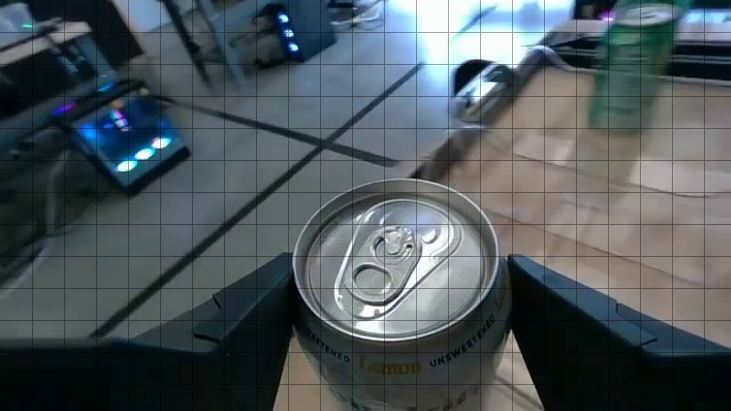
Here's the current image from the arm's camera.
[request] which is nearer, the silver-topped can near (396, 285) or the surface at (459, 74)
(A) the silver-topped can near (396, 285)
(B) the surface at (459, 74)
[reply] A
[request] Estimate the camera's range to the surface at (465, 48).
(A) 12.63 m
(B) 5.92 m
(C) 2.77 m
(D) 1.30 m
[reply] C
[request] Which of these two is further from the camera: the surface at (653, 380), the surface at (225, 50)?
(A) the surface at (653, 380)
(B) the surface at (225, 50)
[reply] B
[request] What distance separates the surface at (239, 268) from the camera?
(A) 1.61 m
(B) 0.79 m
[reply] A
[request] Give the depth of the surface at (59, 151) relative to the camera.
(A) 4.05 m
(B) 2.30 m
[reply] B
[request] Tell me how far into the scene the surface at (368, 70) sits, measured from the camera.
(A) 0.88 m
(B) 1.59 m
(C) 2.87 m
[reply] C
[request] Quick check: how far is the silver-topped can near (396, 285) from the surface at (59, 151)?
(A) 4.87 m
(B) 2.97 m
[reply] B
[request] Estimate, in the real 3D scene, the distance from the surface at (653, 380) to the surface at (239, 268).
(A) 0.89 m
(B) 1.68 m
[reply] B
